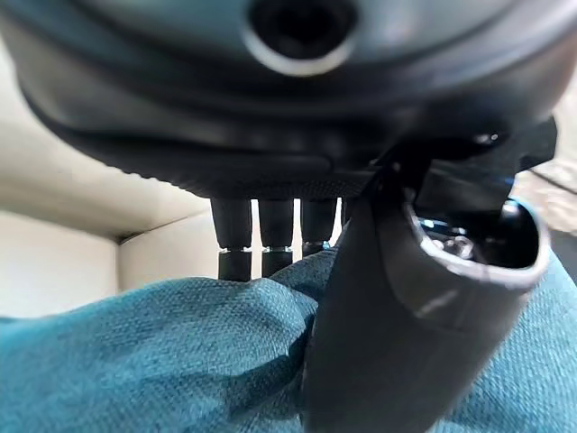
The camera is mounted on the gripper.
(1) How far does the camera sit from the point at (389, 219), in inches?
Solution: roughly 2.6 in
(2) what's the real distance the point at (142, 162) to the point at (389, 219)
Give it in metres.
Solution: roughly 0.060 m
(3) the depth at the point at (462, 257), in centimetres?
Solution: roughly 6.4 cm
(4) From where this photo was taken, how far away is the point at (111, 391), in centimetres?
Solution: roughly 8.3 cm
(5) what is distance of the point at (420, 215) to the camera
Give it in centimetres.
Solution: roughly 7.3 cm
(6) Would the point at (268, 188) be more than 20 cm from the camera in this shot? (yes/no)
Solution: no
